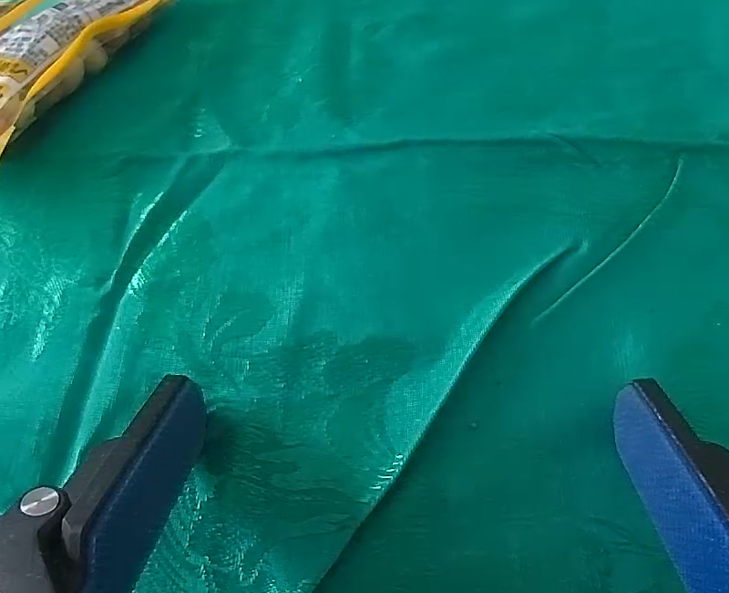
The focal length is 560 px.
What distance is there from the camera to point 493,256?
13.3cm

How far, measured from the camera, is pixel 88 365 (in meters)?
0.126

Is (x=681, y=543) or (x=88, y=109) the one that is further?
(x=88, y=109)

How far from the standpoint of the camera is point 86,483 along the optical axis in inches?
3.10

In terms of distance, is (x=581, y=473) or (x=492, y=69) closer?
(x=581, y=473)

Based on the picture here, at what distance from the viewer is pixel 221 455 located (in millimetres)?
113

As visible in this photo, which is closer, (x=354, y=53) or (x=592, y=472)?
(x=592, y=472)

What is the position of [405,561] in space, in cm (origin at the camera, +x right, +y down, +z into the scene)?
(0.7, 5.2, 10.0)

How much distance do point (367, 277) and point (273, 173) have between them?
0.144 ft

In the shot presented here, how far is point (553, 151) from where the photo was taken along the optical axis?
149 mm

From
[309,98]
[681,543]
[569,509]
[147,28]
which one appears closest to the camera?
[681,543]

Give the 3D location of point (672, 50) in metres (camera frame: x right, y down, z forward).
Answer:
(0.115, -0.090, 0.172)

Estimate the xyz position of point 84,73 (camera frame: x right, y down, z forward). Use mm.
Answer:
(-104, -78, 175)

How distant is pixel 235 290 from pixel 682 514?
0.353ft

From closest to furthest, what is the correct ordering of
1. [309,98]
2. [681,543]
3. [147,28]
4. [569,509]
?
[681,543]
[569,509]
[309,98]
[147,28]

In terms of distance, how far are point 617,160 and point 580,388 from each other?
0.071 m

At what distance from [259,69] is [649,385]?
0.154 meters

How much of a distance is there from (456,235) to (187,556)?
97 mm

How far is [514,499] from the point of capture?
10.4cm

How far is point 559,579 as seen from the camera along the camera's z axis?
95mm

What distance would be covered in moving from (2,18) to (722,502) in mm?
278

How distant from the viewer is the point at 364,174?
149 millimetres

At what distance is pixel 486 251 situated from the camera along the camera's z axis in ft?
0.439
